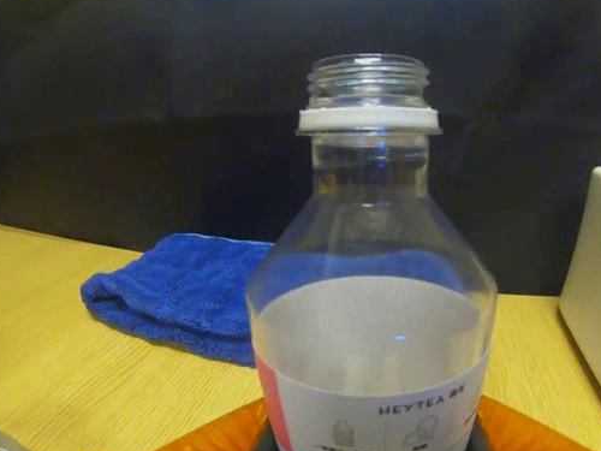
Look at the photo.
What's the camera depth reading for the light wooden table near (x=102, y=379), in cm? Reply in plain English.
Roughly 22.7 centimeters from the viewpoint.
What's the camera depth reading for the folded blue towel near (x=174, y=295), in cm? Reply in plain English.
Roughly 29.2 centimeters from the viewpoint.
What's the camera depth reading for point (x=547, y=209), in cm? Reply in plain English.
Roughly 31.2 centimeters from the viewpoint.
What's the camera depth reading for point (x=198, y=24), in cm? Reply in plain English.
Roughly 32.9 centimeters from the viewpoint.
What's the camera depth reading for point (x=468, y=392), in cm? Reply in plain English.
Roughly 7.5 centimeters from the viewpoint.
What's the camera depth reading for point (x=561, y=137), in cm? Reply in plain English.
Roughly 28.7 centimeters from the viewpoint.
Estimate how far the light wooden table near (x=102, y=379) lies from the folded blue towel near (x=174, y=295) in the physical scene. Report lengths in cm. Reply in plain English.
Somewhere around 9.9 centimeters.
